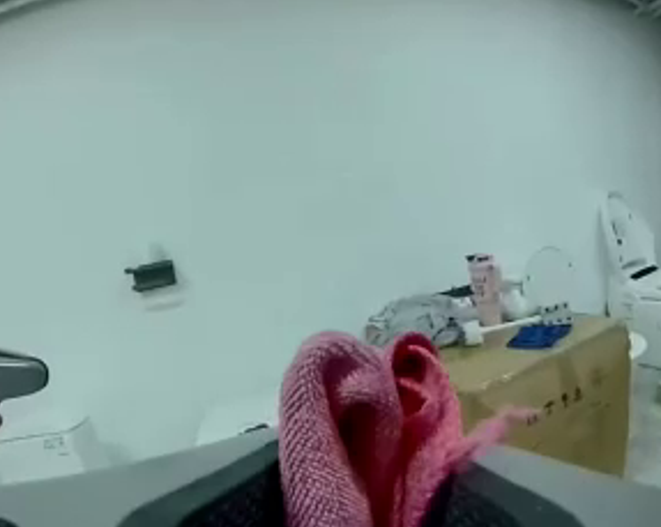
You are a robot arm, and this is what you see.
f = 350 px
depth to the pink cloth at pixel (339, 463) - 0.08 m
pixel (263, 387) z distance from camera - 1.38 m
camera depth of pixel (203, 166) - 1.34 m
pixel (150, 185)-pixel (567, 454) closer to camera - pixel (567, 454)
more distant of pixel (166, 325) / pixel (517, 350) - pixel (166, 325)
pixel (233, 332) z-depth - 1.36 m
